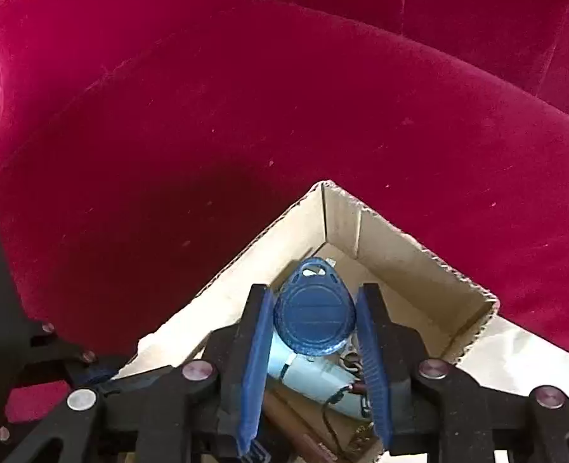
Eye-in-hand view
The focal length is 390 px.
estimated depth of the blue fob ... 0.120 m
